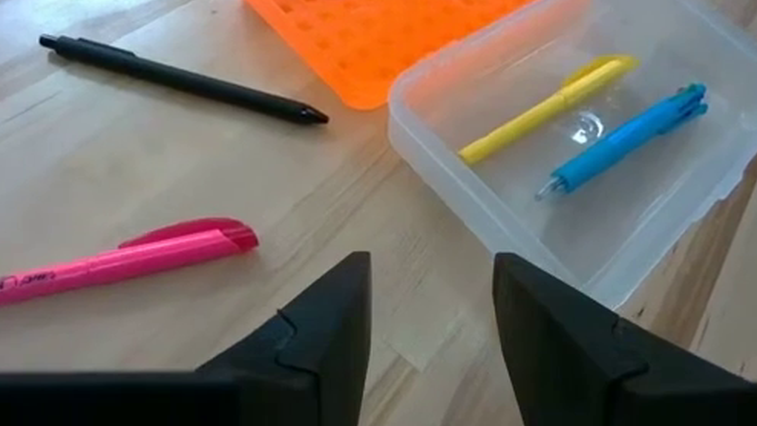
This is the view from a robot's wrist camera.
sideways offset of the blue pen located at 671,112 from fingertips: 14.6 cm to the right
the yellow pen located at 607,68 left/right of gripper: right
lateral and vertical fingertip move to the black pen located at 86,51: 16.0 cm to the left / 3.8 cm up
forward distance from fingertips along the gripper's pointing direction to the yellow pen located at 607,68: 20.3 cm
measured fingertip distance to the pink highlighter located at 192,242: 12.5 cm
required vertical fingertip shift to the yellow pen located at 607,68, wrist frame: 2.5 cm up
